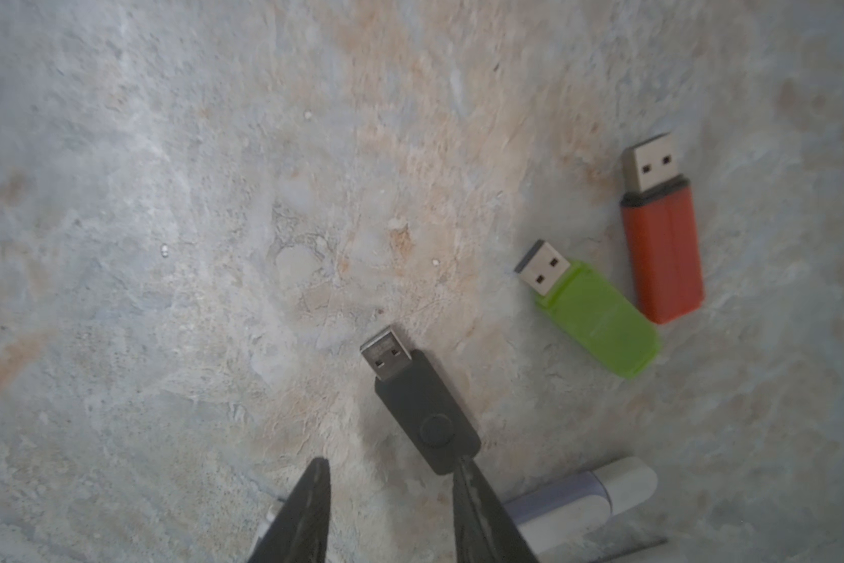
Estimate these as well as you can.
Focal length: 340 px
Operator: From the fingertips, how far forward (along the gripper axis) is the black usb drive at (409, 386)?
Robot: around 2.1 cm
